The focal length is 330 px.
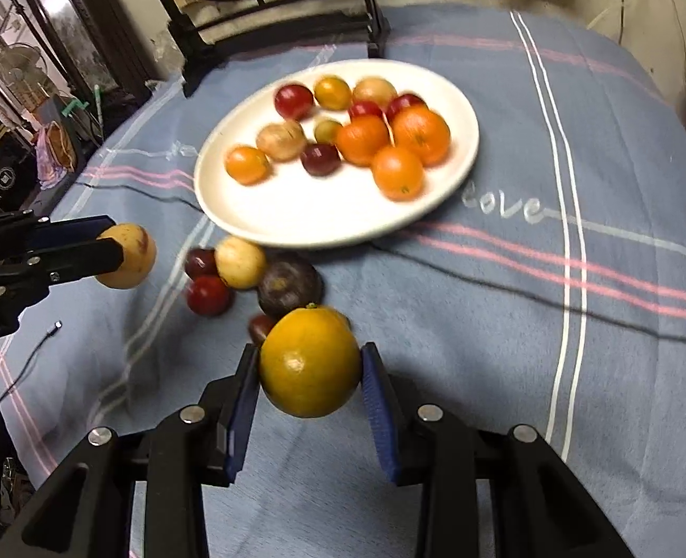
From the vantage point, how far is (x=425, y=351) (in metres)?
0.18

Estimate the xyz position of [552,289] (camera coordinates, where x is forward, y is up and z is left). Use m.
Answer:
(0.179, -0.007, -0.137)

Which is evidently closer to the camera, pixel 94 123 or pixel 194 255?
pixel 194 255

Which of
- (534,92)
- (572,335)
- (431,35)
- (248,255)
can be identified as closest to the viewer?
(572,335)

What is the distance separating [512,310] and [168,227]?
12.13 inches

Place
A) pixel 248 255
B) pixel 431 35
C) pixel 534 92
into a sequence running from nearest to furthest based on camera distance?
pixel 248 255 → pixel 534 92 → pixel 431 35

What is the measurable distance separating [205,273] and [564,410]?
10.47 inches

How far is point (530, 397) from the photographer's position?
0.509ft

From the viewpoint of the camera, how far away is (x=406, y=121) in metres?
0.22

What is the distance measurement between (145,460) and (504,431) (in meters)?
0.17

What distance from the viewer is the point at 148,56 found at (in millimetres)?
1116

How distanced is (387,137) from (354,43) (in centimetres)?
31.4

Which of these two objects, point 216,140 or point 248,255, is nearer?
point 248,255

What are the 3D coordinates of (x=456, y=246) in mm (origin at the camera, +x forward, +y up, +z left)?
(211, 22, -78)

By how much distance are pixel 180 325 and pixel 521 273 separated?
0.830ft

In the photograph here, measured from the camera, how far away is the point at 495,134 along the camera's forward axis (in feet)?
0.81

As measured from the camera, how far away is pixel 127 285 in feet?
0.50

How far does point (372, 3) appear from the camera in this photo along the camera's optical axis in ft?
1.09

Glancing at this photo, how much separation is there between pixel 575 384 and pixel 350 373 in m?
0.14

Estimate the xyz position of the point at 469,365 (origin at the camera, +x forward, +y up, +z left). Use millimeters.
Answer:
(174, -50, -74)

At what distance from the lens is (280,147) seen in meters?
0.27

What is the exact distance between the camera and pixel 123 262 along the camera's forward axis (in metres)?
0.14

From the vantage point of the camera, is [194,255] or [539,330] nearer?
[539,330]
